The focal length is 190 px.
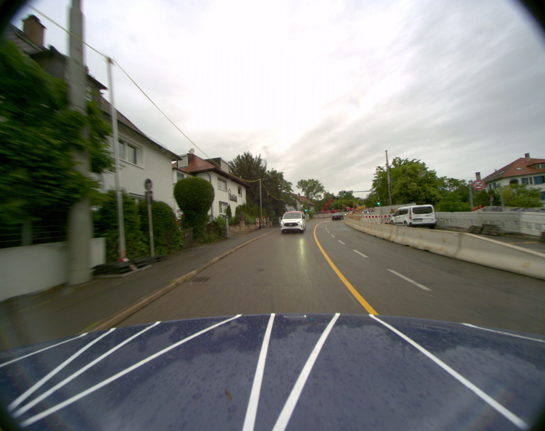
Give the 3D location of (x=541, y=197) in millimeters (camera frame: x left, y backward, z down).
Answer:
(-52590, -37499, -3876)

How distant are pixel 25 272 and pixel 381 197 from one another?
4963cm

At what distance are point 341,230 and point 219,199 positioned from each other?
506 inches

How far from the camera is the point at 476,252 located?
5.50m

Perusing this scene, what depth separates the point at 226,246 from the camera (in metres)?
10.5

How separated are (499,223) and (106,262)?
55.8 feet

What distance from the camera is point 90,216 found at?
4959mm

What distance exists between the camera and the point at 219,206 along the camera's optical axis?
20.5 metres

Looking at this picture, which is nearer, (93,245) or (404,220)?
(93,245)

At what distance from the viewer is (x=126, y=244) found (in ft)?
20.5

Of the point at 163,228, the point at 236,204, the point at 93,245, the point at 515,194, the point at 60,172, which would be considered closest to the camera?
the point at 60,172

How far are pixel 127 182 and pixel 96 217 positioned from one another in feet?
17.0

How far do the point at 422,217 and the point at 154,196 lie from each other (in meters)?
18.1

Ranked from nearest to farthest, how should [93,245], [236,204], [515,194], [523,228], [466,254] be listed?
1. [93,245]
2. [466,254]
3. [523,228]
4. [236,204]
5. [515,194]

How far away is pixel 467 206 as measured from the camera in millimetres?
35289

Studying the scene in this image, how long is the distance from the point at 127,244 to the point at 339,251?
818 centimetres

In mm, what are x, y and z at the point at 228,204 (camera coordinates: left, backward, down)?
(5220, -22351, -1555)

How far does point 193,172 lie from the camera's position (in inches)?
764

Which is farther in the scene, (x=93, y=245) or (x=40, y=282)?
(x=93, y=245)

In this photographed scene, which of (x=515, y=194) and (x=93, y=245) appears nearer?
(x=93, y=245)

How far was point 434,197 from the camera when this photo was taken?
84.1 feet

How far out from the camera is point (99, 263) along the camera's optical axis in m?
5.37

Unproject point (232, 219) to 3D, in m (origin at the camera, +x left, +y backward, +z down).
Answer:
(4.07, -18.90, 0.21)
